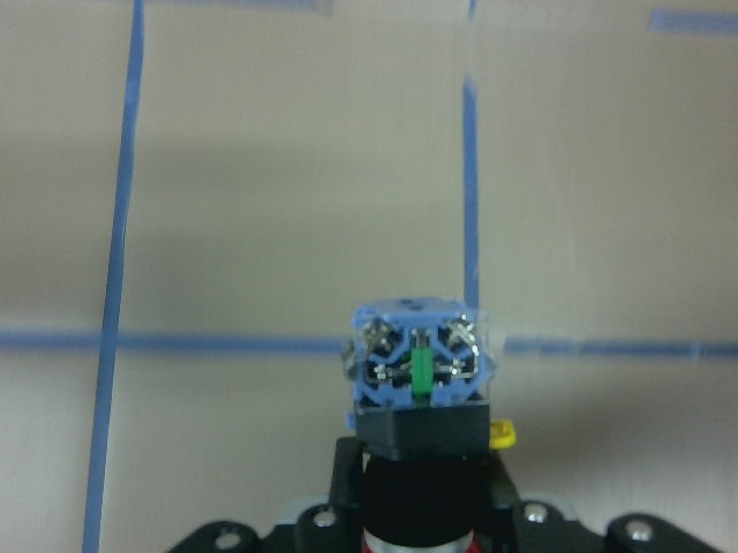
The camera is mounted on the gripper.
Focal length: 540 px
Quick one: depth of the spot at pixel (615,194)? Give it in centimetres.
35.1
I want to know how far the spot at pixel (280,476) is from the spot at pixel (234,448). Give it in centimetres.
3.3
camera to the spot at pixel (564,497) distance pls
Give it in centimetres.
34.5
